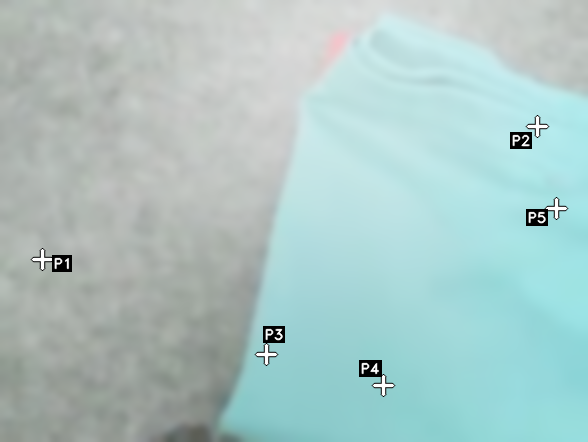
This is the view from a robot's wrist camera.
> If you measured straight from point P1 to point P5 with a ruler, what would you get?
7.2 inches
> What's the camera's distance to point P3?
11.9 inches
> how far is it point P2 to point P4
4.3 inches
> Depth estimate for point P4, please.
12.1 inches
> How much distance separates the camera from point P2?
13.4 inches
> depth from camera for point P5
13.3 inches
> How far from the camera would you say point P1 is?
12.6 inches
